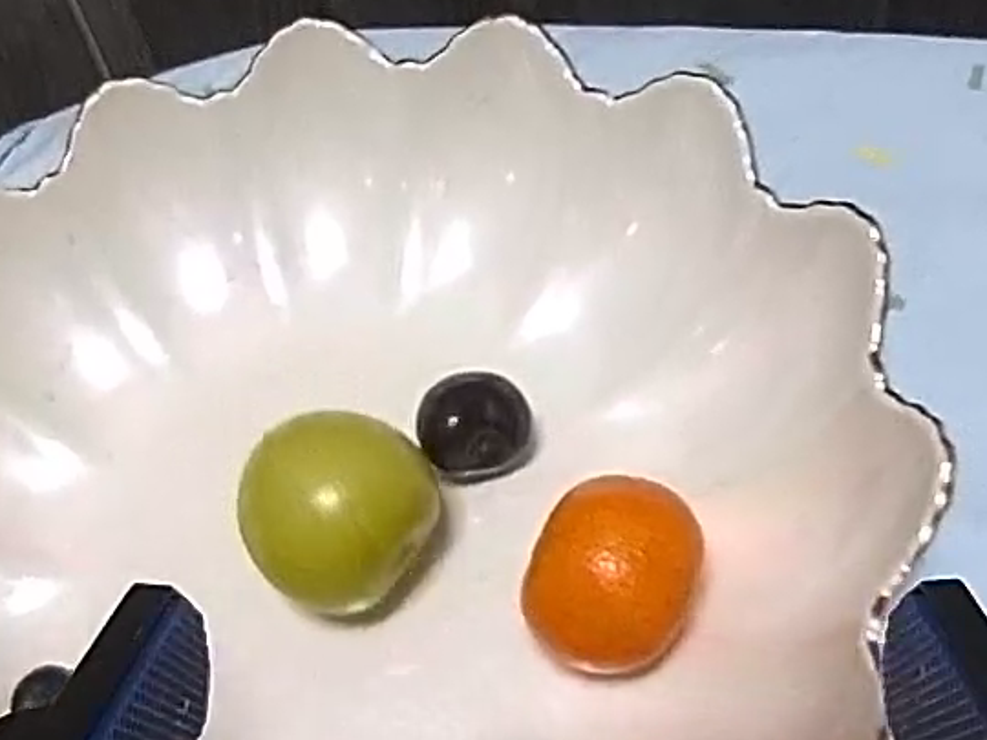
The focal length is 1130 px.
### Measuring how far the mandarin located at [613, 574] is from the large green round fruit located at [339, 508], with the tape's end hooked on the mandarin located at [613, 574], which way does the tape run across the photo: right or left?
left

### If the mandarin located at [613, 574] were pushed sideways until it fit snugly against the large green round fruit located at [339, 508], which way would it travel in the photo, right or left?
left

